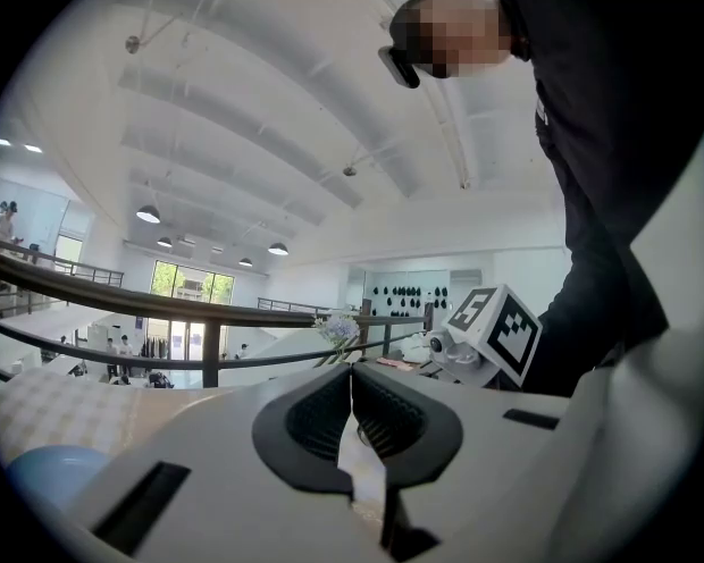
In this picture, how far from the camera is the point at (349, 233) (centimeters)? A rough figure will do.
441
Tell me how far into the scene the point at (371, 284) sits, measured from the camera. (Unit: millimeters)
5959
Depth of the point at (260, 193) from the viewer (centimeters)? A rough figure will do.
369
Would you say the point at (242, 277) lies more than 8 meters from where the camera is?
No.
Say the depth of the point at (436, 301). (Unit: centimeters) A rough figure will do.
464
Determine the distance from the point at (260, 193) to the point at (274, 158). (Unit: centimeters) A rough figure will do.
117
